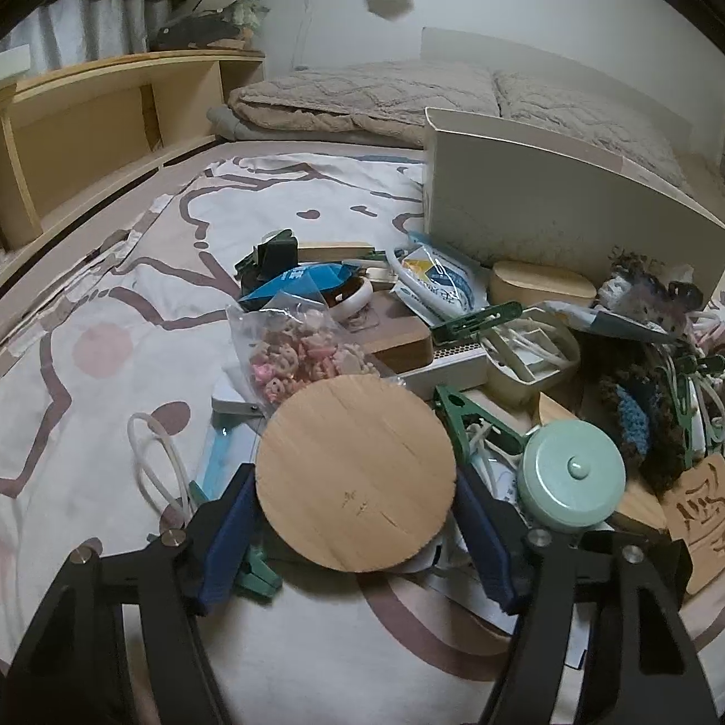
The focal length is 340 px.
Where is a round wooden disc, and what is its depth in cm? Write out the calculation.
Position in the image: (355, 474)
Endpoints: (256, 491), (454, 455)
Apparent span = sqrt((454 - 256)^2 + (491 - 455)^2) = 201 px
Actual span: about 6.4 cm
Distance from the camera = focal length * actual span / apparent span = 340 * 6.4 / 201 = 10.8 cm
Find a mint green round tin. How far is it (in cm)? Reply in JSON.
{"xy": [571, 483], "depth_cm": 10.8}
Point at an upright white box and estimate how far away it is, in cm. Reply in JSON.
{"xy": [569, 207], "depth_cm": 18.0}
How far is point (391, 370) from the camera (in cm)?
15.5
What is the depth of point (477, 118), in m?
0.322
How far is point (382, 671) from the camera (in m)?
0.081
